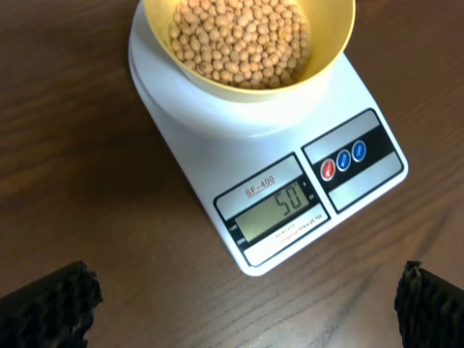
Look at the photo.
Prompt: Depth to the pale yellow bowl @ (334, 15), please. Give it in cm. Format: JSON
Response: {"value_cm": 19.2}

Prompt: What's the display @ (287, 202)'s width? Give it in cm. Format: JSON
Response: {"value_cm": 1.8}

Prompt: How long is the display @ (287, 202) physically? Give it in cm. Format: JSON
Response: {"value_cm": 5.2}

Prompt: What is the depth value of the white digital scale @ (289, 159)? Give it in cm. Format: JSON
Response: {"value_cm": 22.3}

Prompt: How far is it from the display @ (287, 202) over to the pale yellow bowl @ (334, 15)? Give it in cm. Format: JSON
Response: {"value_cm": 12.3}

